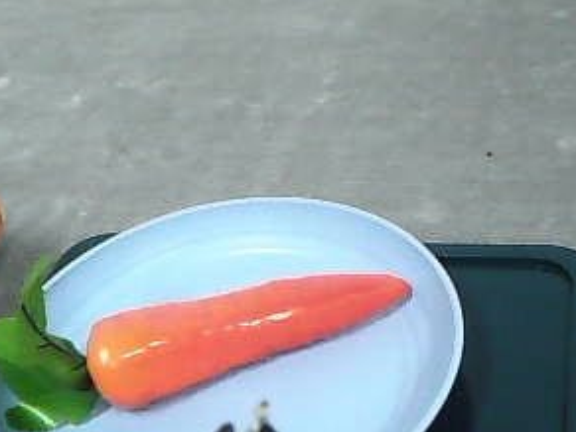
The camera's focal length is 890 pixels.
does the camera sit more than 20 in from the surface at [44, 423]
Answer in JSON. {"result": false}
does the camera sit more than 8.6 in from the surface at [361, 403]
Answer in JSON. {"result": true}
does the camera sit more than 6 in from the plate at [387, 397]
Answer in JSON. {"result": true}
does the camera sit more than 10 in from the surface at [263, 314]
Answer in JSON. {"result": true}
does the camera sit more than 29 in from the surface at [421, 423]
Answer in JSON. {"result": false}
